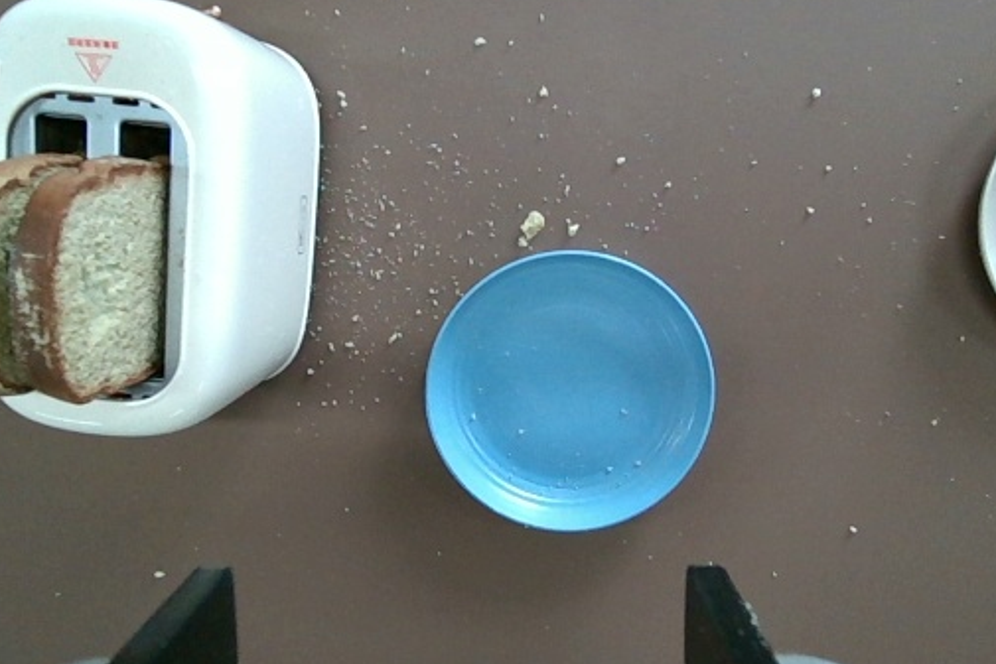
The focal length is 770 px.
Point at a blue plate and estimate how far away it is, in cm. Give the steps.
Location: (572, 373)
Endpoints: (469, 491), (670, 290)
Apparent span = sqrt((670 - 469)^2 + (491 - 290)^2) = 284 px
Actual span: about 19.7 cm
Depth = focal length * actual span / apparent span = 770 * 19.7 / 284 = 53.4 cm
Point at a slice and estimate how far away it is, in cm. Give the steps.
Location: (91, 245)
Endpoints: (84, 401), (90, 160)
Apparent span = sqrt((90 - 84)^2 + (401 - 160)^2) = 241 px
Actual span: about 10.6 cm
Depth = focal length * actual span / apparent span = 770 * 10.6 / 241 = 33.9 cm
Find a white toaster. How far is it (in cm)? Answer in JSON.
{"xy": [95, 73], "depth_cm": 36.0}
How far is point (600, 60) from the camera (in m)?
0.515
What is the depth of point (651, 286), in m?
0.514
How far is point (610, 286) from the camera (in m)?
0.522
